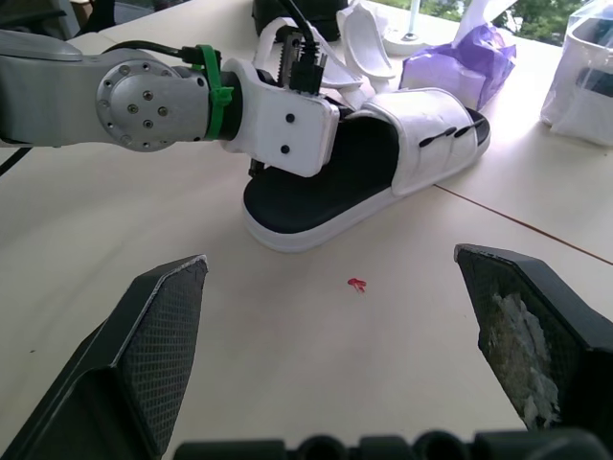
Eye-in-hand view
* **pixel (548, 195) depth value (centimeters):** 31.7
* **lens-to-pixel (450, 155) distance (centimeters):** 30.8
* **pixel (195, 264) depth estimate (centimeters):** 9.8
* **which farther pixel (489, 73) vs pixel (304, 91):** pixel (489, 73)
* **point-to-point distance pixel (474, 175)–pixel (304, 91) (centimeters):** 18.6
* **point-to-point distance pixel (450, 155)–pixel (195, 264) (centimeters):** 26.6
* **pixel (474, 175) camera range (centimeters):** 33.3
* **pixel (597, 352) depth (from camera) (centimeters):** 5.8
